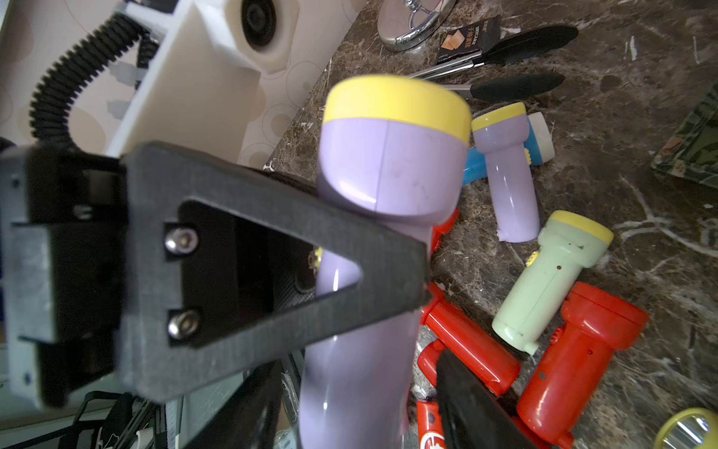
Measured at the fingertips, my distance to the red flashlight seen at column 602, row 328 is 20.7 cm.
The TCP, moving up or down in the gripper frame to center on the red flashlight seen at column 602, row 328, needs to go 6.2 cm down.
